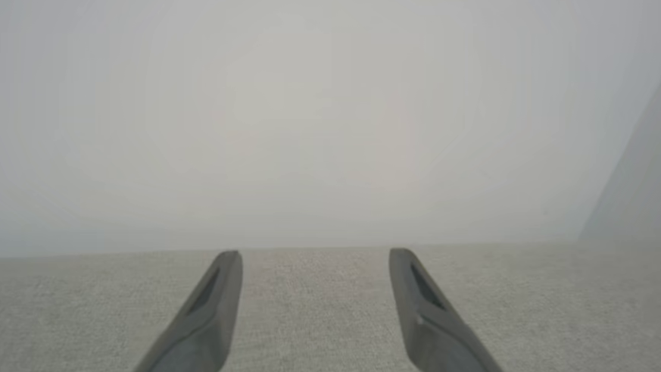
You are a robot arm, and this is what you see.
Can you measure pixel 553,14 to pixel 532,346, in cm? Roughly 41.8 cm
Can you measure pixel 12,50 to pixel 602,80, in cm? Roughly 72.2 cm
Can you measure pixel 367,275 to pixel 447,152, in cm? Roughly 27.6 cm
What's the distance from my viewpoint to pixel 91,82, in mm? Roughly 360 mm
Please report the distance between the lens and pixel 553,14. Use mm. Roughly 470 mm
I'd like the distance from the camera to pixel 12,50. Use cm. Roughly 32.9 cm
